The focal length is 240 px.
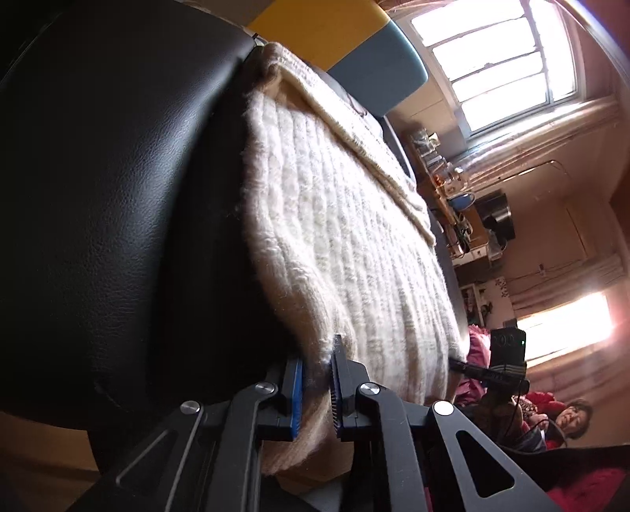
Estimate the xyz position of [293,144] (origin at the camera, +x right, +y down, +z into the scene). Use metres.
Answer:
(-0.018, -0.110, 0.183)

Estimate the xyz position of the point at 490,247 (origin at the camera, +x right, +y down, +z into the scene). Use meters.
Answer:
(1.712, -0.272, 1.908)

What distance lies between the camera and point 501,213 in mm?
1876

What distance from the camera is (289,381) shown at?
0.080 meters

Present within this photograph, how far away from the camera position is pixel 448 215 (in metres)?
1.323

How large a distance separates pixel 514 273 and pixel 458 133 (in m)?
1.676

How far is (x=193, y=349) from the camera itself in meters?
0.111

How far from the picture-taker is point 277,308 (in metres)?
0.110

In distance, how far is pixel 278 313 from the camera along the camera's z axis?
11.0 cm

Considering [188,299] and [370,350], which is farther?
[370,350]

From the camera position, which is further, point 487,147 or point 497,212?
point 497,212

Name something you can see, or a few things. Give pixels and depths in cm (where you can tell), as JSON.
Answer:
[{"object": "window", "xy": [500, 59]}, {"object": "black leather seat", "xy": [110, 197]}, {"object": "cream knitted sweater", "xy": [339, 221], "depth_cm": 20.4}]

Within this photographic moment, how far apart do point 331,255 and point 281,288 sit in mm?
83

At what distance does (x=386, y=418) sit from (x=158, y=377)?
0.345ft

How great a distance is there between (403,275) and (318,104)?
219 mm

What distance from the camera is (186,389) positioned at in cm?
10.0

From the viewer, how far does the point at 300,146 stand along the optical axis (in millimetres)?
189

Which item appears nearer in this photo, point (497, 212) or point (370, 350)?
point (370, 350)
